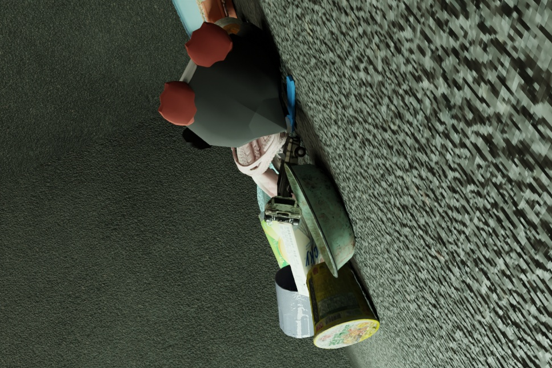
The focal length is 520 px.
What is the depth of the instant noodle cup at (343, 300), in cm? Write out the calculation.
Endpoints: (345, 264), (345, 346)
Real size ≈ 12.2 cm
Apparent size = 346 - 264 = 82 px
Depth = focal length · real size / apparent size = 520 · 12.2 / 82 = 77.4 cm
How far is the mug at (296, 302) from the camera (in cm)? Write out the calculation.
Endpoints: (288, 265), (297, 338)
Real size ≈ 13.1 cm
Apparent size = √((297 - 288)² + (338 - 265)²) = 74 px
Depth = focal length · real size / apparent size = 520 · 13.1 / 74 = 92.1 cm
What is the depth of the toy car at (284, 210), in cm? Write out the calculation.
Endpoints: (263, 212), (301, 212)
Real size ≈ 5.1 cm
Apparent size = 301 - 263 = 38 px
Depth = focal length · real size / apparent size = 520 · 5.1 / 38 = 69.8 cm
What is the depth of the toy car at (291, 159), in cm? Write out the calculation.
Endpoints: (298, 135), (279, 196)
Real size ≈ 8.9 cm
Apparent size = √((298 - 279)² + (196 - 135)²) = 64 px
Depth = focal length · real size / apparent size = 520 · 8.9 / 64 = 72.3 cm
